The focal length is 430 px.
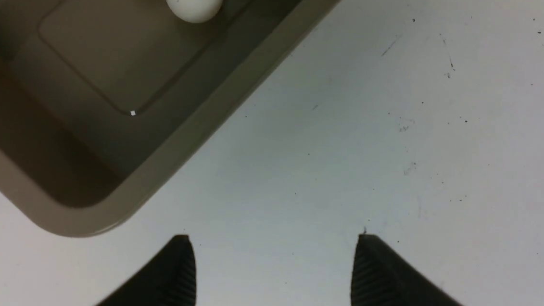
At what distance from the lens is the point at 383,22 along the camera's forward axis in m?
0.34

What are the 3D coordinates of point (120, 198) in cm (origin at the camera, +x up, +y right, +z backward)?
(-2.2, -7.1, -20.3)

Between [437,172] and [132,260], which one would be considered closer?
[132,260]

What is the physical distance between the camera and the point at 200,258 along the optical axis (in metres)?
0.29

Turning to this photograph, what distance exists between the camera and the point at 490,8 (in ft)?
1.14

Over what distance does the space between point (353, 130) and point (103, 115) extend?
0.582 ft

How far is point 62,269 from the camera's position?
0.28 m

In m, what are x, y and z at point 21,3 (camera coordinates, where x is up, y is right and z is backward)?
(0.108, -0.180, -0.312)

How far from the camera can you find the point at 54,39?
0.31 m

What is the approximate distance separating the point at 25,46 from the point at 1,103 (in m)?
0.07

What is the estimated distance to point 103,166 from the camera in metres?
0.29

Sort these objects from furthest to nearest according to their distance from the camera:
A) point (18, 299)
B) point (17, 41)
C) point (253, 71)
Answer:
point (17, 41)
point (18, 299)
point (253, 71)

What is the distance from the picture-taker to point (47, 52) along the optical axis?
12.05 inches

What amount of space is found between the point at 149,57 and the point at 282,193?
136 mm

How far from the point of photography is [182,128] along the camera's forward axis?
215 millimetres

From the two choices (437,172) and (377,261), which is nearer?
(377,261)

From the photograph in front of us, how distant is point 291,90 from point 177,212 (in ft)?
0.39

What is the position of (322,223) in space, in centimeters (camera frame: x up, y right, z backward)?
(-4.9, 3.5, -30.2)

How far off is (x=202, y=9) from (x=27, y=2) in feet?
0.43

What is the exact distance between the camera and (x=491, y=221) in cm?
31.3

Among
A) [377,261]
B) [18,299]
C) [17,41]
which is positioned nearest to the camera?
[377,261]

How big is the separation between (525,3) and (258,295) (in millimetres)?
306
